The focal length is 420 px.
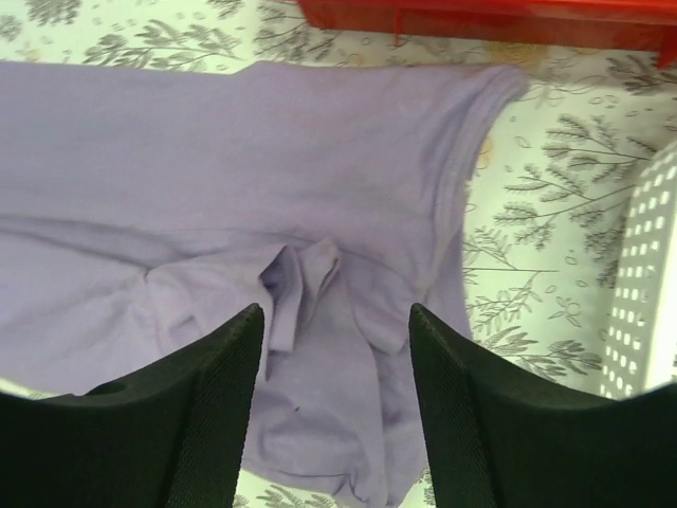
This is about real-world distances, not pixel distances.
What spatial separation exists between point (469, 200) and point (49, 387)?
317 millimetres

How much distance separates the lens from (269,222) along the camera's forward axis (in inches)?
10.58

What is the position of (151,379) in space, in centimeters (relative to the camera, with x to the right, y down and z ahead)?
(-3.7, 2.4, 8.1)

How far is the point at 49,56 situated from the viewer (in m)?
0.28

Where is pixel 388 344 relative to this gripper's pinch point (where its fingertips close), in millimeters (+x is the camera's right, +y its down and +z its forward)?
(32, 33, 102)

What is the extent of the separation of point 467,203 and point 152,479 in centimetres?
22.7

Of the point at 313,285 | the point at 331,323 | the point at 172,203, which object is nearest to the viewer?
the point at 313,285

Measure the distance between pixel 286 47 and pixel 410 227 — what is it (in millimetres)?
139

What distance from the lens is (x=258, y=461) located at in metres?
0.28

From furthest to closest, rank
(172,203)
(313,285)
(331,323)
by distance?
1. (172,203)
2. (331,323)
3. (313,285)

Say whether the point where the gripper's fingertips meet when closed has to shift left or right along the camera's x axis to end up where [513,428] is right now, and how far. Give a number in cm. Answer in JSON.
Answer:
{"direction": "right", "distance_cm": 2.6}

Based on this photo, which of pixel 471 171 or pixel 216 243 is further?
pixel 216 243

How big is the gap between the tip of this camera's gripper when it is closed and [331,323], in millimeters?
108

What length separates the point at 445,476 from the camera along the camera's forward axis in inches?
3.82

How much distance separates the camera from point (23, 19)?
28.3cm

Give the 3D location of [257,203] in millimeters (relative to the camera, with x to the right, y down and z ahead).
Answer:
(-53, -35, 269)

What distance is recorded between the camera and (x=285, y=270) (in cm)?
23.5

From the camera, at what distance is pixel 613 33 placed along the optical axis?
218 mm

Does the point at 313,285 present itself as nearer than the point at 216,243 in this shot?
Yes

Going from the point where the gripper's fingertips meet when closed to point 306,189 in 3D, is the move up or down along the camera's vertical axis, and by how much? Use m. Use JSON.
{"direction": "up", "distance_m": 0.063}

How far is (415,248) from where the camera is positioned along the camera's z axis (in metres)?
0.25

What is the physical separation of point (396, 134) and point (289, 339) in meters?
0.14

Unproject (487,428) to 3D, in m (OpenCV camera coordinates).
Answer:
(0.025, 0.029, 0.070)

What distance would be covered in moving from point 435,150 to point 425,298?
0.290 feet

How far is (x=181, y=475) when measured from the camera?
7.3cm

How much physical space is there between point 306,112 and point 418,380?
19.0 centimetres

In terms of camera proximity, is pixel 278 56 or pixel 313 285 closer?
pixel 313 285
